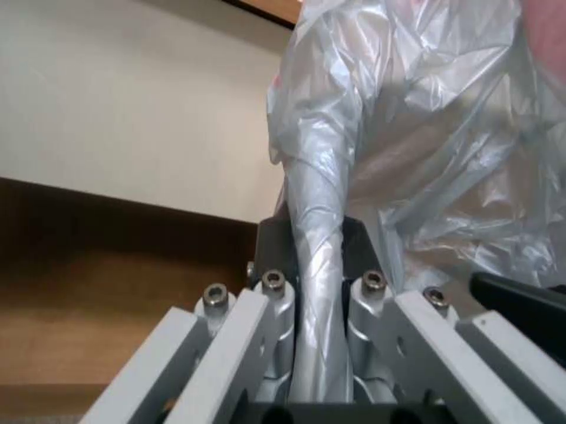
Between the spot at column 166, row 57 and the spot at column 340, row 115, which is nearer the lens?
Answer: That's the spot at column 340, row 115.
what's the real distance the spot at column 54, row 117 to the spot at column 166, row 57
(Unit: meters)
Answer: Around 0.090 m.
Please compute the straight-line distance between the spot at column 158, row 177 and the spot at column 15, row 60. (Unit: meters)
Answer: Close to 0.106 m.
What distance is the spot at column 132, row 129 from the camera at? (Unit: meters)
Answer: 0.226 m, roughly.
